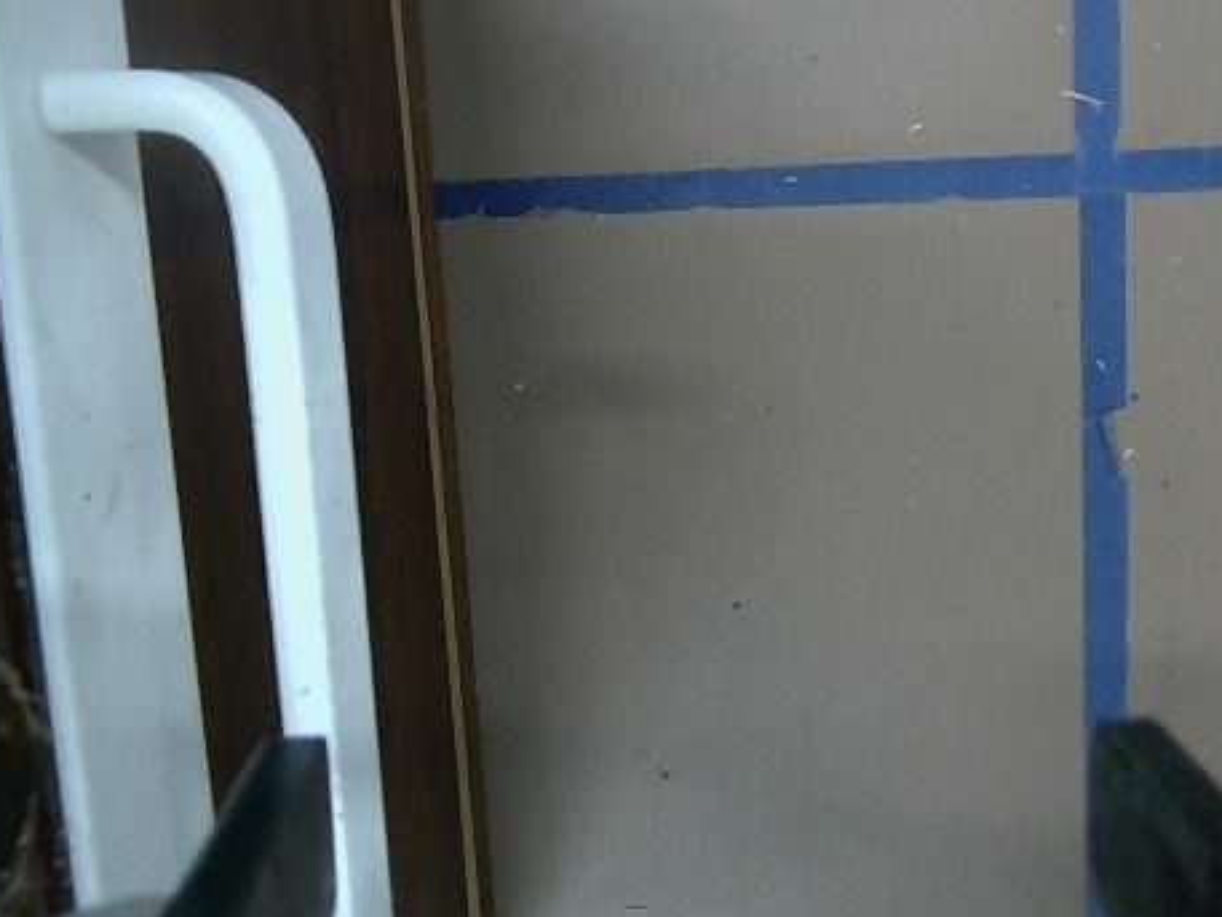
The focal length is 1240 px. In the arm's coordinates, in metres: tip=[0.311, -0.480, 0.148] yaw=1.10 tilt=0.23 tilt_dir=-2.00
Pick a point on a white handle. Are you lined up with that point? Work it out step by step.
White handle: at (60, 97)
Spot straight below the gripper: (798, 476)
Gap right in the image ≈ -0.076 m
Gap up in the image ≈ 0.086 m
Image right, in the arm's axes = (cos(yaw), sin(yaw)) = (cos(1.10), sin(1.10)) = (0.454, 0.891)
Image up, in the arm's axes = (-sin(yaw), cos(yaw)) = (-0.891, 0.454)
Move = gap right * image right + gap up * image up = -0.076 * (0.454, 0.891) + 0.086 * (-0.891, 0.454) = (-0.111, -0.029) m
New position = tip + move = (0.311, -0.480) + (-0.111, -0.029) = (0.200, -0.509) m
Length of the move = sqrt((-0.111)^2 + (-0.029)^2) = 0.115 m
Lined up (within 0.02 m)? 0.115 >= 0.02, so no
